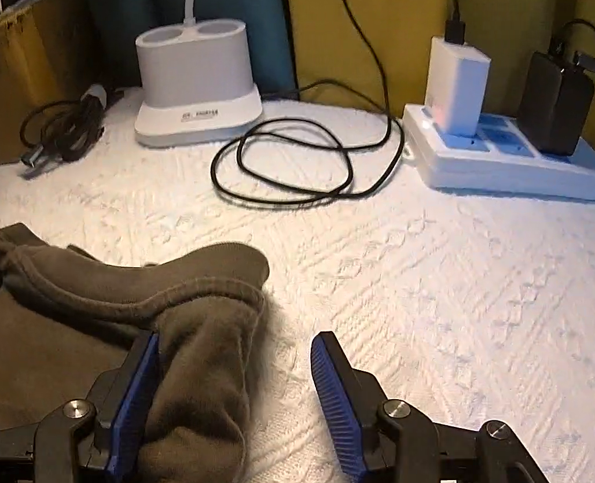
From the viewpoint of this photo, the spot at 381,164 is 0.233m away.
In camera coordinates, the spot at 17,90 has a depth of 0.194m.
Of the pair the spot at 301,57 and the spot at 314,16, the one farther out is the spot at 301,57.
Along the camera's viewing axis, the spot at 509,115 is 0.246m out.
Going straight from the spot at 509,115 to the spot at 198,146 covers 0.250m.
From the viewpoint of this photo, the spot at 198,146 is 0.245m away.
